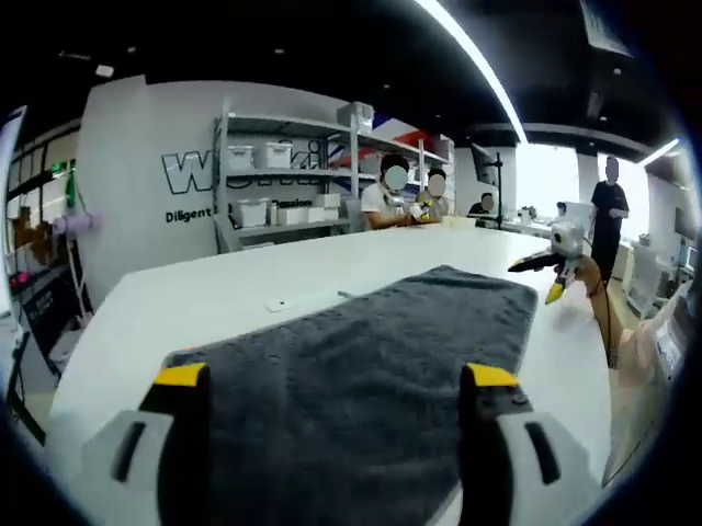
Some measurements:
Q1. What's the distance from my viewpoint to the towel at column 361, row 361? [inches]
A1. 10.5

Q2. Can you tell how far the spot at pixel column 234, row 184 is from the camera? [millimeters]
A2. 2263

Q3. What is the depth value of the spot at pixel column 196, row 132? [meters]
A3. 1.817

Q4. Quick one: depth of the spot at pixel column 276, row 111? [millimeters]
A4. 2350

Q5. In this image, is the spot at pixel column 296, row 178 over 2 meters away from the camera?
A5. yes

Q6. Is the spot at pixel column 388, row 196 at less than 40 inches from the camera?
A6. no

